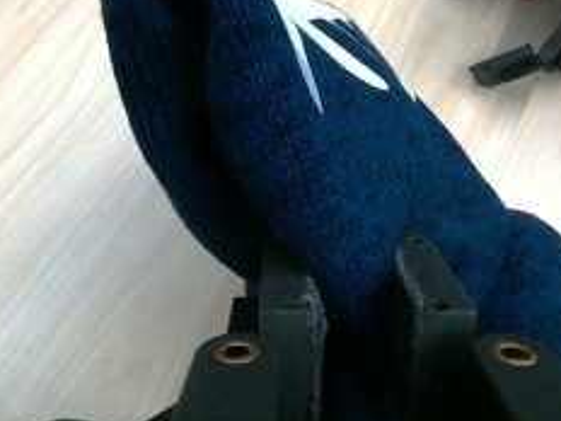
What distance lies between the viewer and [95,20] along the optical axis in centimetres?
34.4

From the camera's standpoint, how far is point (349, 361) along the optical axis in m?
0.10

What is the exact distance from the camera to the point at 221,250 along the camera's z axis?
0.371ft

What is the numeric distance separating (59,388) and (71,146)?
0.14 m

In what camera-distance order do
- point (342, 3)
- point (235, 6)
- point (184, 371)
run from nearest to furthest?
point (235, 6), point (184, 371), point (342, 3)

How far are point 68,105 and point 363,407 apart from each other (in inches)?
11.28

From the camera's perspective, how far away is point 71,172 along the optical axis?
307mm

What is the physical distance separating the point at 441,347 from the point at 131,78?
6.6 cm

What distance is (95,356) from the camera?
10.78 inches

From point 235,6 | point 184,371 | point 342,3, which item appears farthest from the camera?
point 342,3

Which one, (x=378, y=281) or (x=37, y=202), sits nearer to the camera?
(x=378, y=281)

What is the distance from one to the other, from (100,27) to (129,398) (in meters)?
0.23

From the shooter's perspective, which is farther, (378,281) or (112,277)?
(112,277)

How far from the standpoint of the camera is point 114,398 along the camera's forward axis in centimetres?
26.8

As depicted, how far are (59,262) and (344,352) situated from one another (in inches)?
9.20

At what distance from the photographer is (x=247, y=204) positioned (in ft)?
0.35

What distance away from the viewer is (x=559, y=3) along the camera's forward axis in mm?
403

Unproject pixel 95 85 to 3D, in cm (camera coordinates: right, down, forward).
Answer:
(-11.3, -7.6, 32.8)

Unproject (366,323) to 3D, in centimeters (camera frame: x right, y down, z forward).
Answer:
(1.5, 2.0, 9.1)

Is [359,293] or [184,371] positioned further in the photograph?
[184,371]

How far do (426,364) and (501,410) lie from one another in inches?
0.69

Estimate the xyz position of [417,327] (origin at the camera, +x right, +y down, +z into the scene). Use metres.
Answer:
(0.020, 0.017, 0.076)

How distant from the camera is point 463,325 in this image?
0.07m
